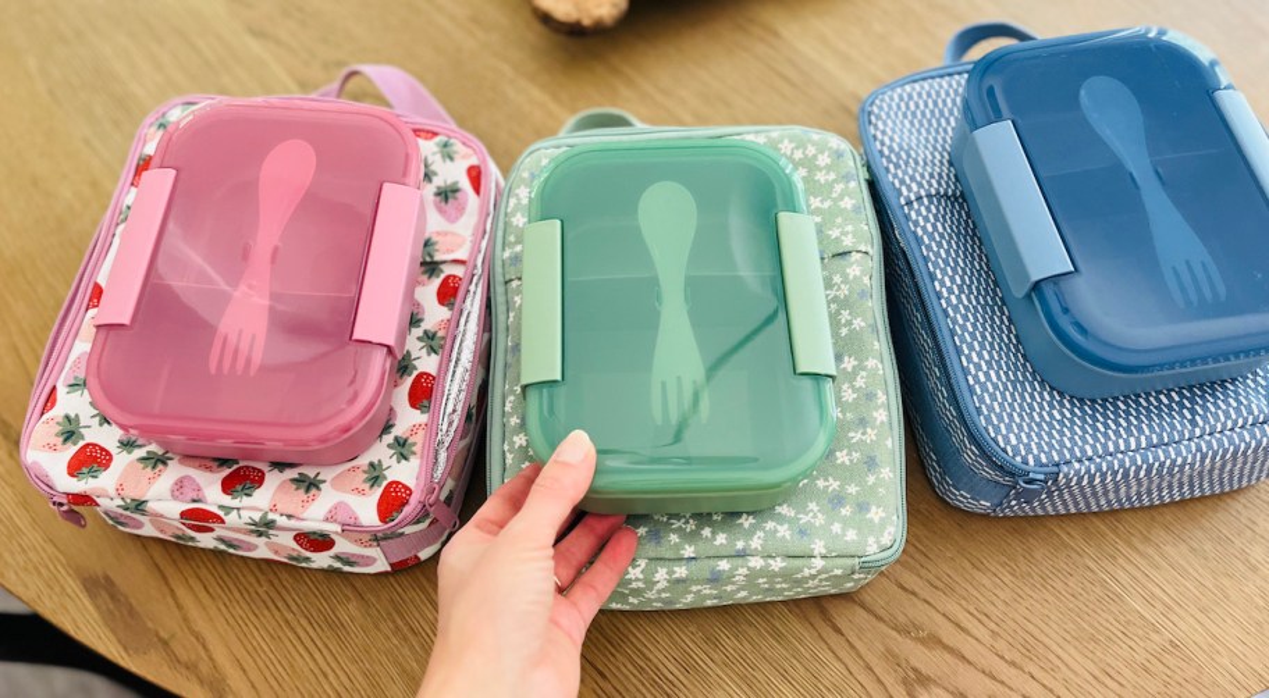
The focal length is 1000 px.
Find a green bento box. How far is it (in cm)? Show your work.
Position in the image: (676, 323)
Endpoints: (637, 142), (715, 509)
Apparent span = √((715 - 637)² + (509 - 142)²) = 375 px
Physical span ≈ 18.4 cm
Distance = focal length · physical span / apparent span = 1000 · 18.4 / 375 = 49.1 cm
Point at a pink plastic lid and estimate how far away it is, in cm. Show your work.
Position in the image: (263, 282)
Endpoints: (188, 452), (341, 104)
Apparent span = √((341 - 188)² + (452 - 104)²) = 380 px
Physical span ≈ 19.1 cm
Distance = focal length · physical span / apparent span = 1000 · 19.1 / 380 = 50.3 cm
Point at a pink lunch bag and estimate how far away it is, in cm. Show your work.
Position in the image: (278, 333)
Endpoints: (157, 537), (420, 86)
Apparent span = √((420 - 157)² + (537 - 86)²) = 522 px
Physical span ≈ 27.0 cm
Distance = focal length · physical span / apparent span = 1000 · 27.0 / 522 = 51.7 cm
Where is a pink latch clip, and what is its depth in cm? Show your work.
Position in the image: (390, 269)
Endpoints: (377, 344), (404, 187)
Apparent span = √((404 - 377)² + (344 - 187)²) = 159 px
Physical span ≈ 8.1 cm
Distance = focal length · physical span / apparent span = 1000 · 8.1 / 159 = 50.9 cm
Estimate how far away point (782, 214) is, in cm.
51.3
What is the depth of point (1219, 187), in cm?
50.6
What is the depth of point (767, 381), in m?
0.482
